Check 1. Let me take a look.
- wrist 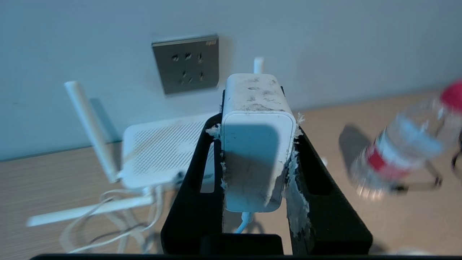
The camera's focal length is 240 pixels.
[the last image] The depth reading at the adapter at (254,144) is 9.7cm.
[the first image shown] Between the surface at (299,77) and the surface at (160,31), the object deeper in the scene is the surface at (299,77).
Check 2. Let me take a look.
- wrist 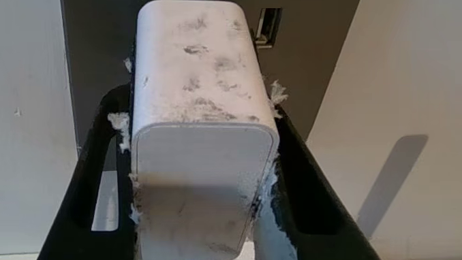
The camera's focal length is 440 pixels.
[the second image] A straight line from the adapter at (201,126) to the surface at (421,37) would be 9.9cm long.
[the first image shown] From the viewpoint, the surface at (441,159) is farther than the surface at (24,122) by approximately 8.9cm.
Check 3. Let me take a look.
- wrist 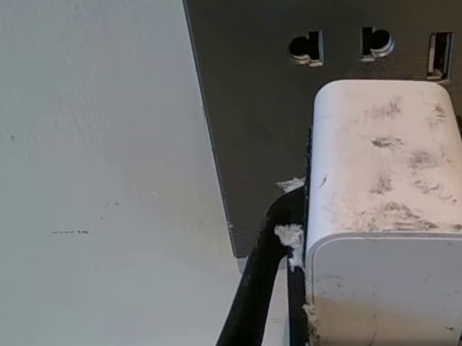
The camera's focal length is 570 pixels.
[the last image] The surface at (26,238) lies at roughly 18.0cm from the camera.
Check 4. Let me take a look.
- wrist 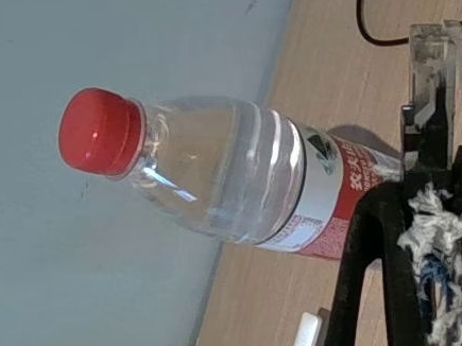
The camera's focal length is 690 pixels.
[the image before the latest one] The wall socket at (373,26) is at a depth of 12.8cm.
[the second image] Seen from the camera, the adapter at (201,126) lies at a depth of 8.5cm.
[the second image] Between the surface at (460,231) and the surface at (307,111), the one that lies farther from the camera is the surface at (460,231).
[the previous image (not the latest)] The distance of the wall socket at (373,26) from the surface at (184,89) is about 5.0cm.
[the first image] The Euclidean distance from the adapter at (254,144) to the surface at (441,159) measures 50.4cm.
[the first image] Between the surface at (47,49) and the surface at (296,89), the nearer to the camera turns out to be the surface at (47,49).
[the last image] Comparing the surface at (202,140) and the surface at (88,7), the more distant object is the surface at (88,7).
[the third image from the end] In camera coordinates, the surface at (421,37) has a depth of 15.3cm.
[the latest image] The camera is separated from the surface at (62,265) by 47.5cm.
